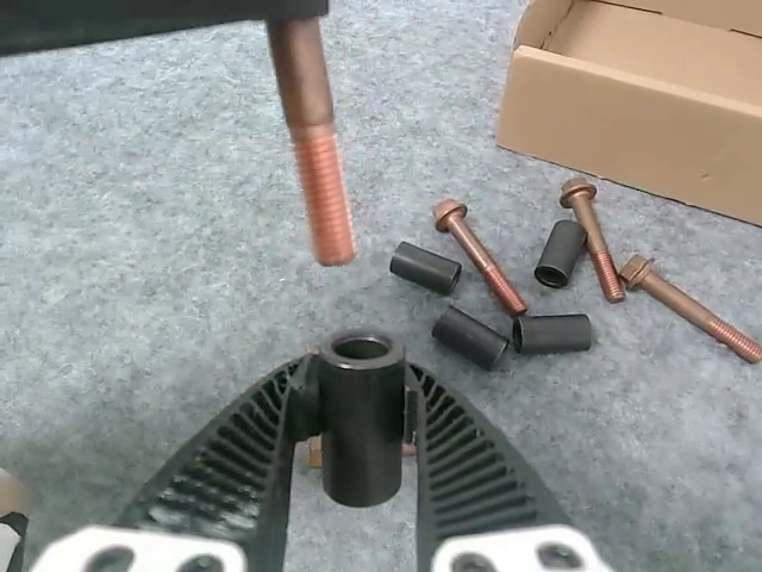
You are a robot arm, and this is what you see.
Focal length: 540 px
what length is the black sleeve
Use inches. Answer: The real-world length of the black sleeve comes to approximately 1.7 in.
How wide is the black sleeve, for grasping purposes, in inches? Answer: A grasp on the black sleeve requires a jaw opening of about 0.8 in.
